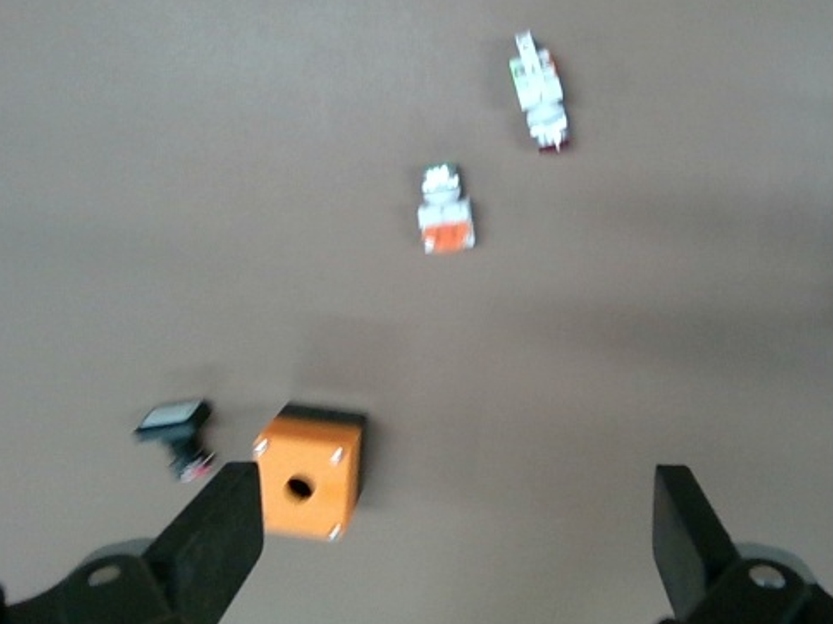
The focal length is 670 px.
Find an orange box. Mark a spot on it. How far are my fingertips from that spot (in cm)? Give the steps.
Where the fingertips would meet: pixel (457, 501), depth ≈ 16.4 cm
Orange box: pixel (308, 452), depth ≈ 49.4 cm
Ahead = object depth − fingertip depth = 49.4 − 16.4 = 33.0 cm
Right of the fingertips ≈ -13.1 cm
Down from the fingertips ≈ 8.9 cm
Distance = √(ahead² + right² + down²) = √(33.0² + (-13.1)² + 8.9²) = 36.6 cm
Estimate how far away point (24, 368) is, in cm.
55.8
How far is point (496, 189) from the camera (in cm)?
51.3
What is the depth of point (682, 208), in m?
0.510
